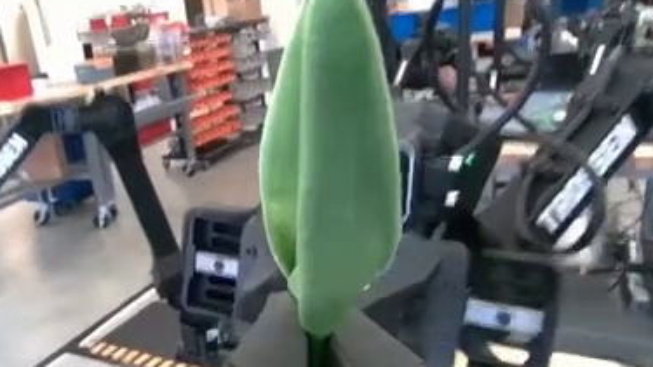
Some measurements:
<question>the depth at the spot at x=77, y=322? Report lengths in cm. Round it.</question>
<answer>261 cm</answer>
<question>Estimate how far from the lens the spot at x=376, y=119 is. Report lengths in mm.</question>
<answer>85 mm</answer>
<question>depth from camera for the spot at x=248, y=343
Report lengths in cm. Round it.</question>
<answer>8 cm</answer>
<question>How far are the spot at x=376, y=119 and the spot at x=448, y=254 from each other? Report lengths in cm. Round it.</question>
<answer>16 cm</answer>
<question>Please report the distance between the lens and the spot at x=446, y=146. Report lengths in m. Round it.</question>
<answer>0.29 m</answer>
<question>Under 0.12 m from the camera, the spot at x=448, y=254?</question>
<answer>no</answer>
